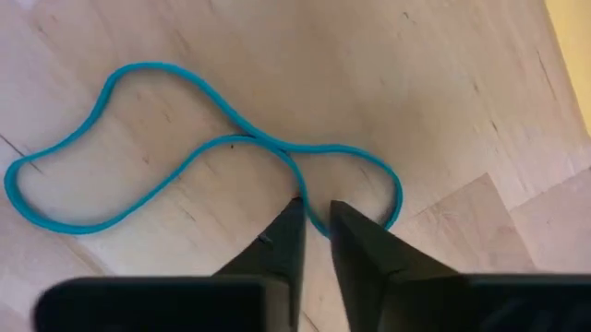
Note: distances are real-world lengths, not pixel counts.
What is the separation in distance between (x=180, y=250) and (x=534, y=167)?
0.11 m

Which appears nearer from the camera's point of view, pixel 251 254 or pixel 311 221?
pixel 251 254

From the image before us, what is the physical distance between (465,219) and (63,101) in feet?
0.39

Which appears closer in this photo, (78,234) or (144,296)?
(144,296)

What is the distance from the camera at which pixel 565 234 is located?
4.03 inches

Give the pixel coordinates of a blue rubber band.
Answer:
(138, 92)

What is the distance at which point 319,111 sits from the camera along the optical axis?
3.04 inches

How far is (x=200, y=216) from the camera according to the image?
0.286ft

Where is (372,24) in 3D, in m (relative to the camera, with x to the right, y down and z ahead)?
(0.018, -0.033, 0.070)

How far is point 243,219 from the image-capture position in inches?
3.49

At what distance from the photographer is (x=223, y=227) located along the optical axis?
8.9 cm

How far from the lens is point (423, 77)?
78mm

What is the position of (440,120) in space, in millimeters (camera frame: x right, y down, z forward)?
(41, -12, 83)

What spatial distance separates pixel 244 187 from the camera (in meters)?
0.09

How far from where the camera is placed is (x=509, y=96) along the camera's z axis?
0.272 feet

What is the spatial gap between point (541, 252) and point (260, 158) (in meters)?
0.10

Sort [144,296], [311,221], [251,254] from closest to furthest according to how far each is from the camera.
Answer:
[144,296] → [251,254] → [311,221]

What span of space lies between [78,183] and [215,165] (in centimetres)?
3.8
